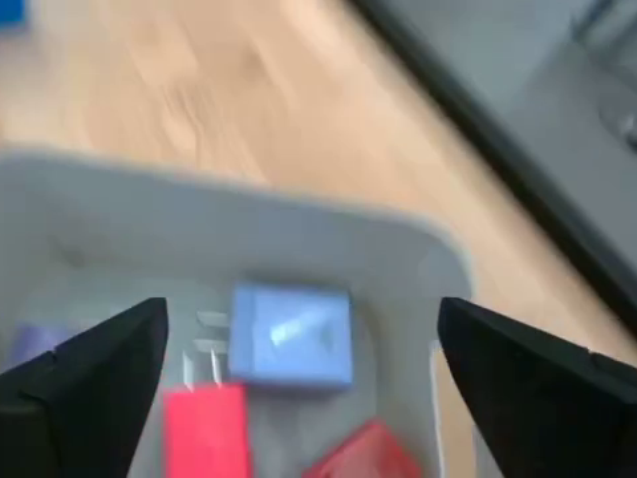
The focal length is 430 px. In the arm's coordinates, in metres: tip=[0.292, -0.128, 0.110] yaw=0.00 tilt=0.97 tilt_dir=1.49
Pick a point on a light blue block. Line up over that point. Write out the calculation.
Light blue block: pixel (289, 332)
Going straight down, the gripper lands at: (253, 416)
Error right in the picture ≈ 0.013 m
Error up in the picture ≈ 0.031 m
Picture right, in the arm's axes = (cos(yaw), sin(yaw)) = (cos(0.00), sin(0.00)) = (1.000, 0.000)
Picture up, in the arm's axes = (-sin(yaw), cos(yaw)) = (0.000, 1.000)
Move = error right × picture right + error up × picture up = 0.013 × (1.000, 0.000) + 0.031 × (0.000, 1.000) = (0.013, 0.031) m
New position = tip + move = (0.292, -0.128) + (0.013, 0.031) = (0.305, -0.097) m
Distance to move = √(0.013² + 0.031²) = 0.034 m
Lined up to begin with (within 0.02 m)? 0.034 ≥ 0.02, so no
